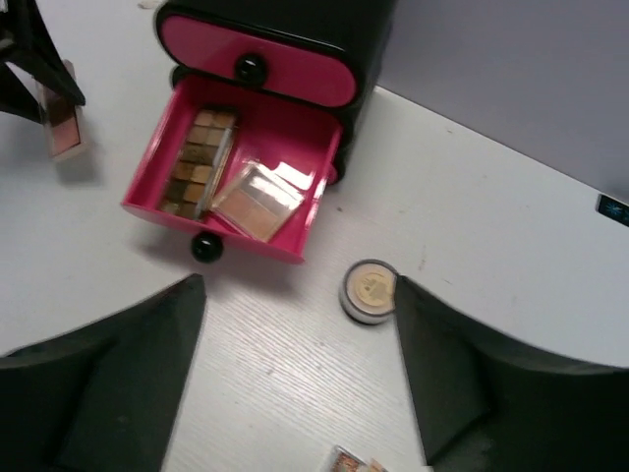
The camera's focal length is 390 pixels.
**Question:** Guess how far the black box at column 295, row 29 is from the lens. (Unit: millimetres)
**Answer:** 310 millimetres

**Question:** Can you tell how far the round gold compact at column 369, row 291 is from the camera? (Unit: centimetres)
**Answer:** 37.9 centimetres

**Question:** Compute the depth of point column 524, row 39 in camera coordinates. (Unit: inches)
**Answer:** 16.3 inches

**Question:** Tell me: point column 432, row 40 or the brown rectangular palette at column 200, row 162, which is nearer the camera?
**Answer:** the brown rectangular palette at column 200, row 162

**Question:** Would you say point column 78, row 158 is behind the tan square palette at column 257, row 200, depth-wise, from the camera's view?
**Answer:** yes

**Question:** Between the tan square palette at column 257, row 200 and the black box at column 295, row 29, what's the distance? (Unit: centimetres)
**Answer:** 15.2 centimetres

